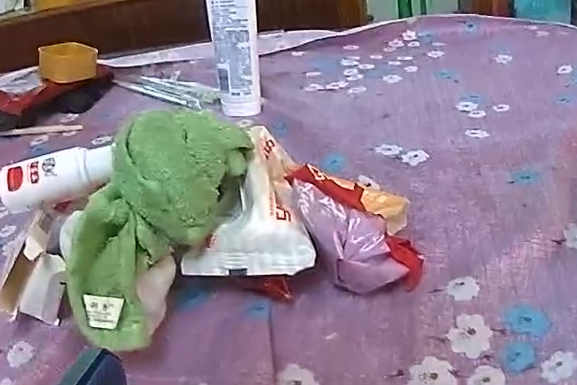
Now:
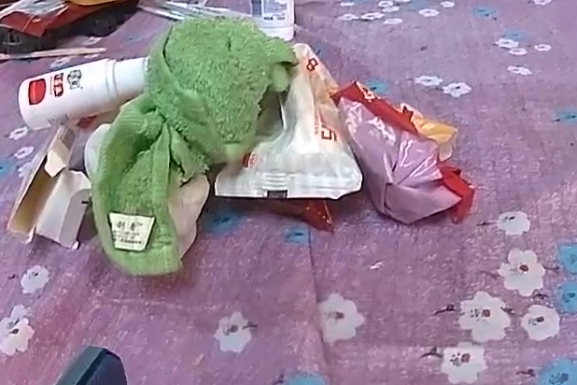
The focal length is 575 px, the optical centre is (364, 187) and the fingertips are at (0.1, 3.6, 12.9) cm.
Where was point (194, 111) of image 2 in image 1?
[156, 199]
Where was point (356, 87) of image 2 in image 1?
[307, 169]
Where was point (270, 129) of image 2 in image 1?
[230, 210]
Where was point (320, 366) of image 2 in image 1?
out of view
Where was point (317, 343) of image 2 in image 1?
out of view
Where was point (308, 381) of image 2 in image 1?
out of view
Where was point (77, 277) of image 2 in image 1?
[57, 352]
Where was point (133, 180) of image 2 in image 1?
[104, 265]
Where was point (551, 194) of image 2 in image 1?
[500, 258]
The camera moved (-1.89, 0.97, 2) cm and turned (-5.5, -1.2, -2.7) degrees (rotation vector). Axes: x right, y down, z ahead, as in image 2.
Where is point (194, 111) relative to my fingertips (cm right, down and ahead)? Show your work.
Same point in image 1: (156, 199)
Lens distortion: too large to triangulate
Depth by eye ~ 24.4 cm
Right of the camera ~ -7.5 cm
Down from the camera ~ -3.4 cm
From the fingertips = (right, down, depth) - fingertips = (-7.5, -3.4, 24.4) - (0.1, 3.6, 12.9) = (-7.6, -7.0, 11.5) cm
Would the fingertips close on that exact spot? no
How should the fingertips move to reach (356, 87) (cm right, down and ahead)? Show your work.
Same point in image 1: (307, 169)
Lens distortion: small
With the camera's turn undone = (307, 169) rotated by (5.5, 1.2, 2.7) degrees = (321, 111)
Parallax in x = 321 - 356 = -35 px
Pixels from centre = 321 - 364 = -43 px
Depth = (focal length * move right - pixels from centre * move ahead) / parallax = (575 * (-1.89) - (-43) * 2) / (-35) = (-1086.75 - (-86)) / (-35) = -1000.75 / (-35) = 28.6 cm
Right of the camera = (x - centre x) * depth / focal length = (356 - 364) * 28.6 / 575 = -0.4 cm
Down from the camera = (y - centre y) * depth / focal length = (87 - 187) * 28.6 / 575 = -5.0 cm
From the fingertips = (right, down, depth) - fingertips = (-0.4, -5.0, 28.6) - (0.1, 3.6, 12.9) = (-0.5, -8.6, 15.7) cm
Would the fingertips close on that exact spot? no
